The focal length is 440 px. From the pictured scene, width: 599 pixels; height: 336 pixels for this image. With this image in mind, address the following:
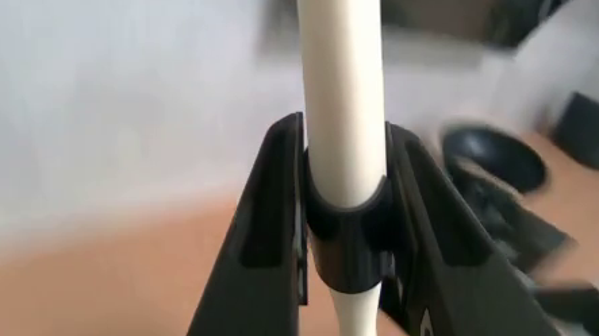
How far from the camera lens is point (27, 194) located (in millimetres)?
662

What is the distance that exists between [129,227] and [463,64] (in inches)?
36.83

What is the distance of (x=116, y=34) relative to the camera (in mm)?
614

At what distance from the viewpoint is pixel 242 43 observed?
76.5cm

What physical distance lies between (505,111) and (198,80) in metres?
1.183

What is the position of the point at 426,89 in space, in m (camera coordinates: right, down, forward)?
(0.340, -0.210, 1.147)

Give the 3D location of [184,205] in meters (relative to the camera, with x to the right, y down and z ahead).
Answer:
(-0.223, 0.073, 0.866)

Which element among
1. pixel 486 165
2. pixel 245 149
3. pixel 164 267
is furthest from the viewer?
pixel 486 165

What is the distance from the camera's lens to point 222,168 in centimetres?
90.9

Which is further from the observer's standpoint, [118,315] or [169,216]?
[169,216]

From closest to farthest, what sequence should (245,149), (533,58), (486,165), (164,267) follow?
(164,267), (245,149), (486,165), (533,58)

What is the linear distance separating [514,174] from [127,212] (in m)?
0.923

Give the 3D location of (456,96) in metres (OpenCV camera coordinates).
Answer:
(0.459, -0.210, 1.254)

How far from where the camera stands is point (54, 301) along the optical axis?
591 millimetres

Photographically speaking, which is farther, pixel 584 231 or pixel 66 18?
pixel 584 231

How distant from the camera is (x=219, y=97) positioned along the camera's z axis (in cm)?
79.8

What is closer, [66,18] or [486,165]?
[66,18]

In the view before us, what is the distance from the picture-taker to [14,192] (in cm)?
64.6

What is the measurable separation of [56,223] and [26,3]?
350 millimetres

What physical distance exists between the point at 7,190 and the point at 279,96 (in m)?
0.495

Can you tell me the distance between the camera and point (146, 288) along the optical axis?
0.656 metres

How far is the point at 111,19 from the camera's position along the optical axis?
0.597 meters

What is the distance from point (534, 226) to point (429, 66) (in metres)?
0.465
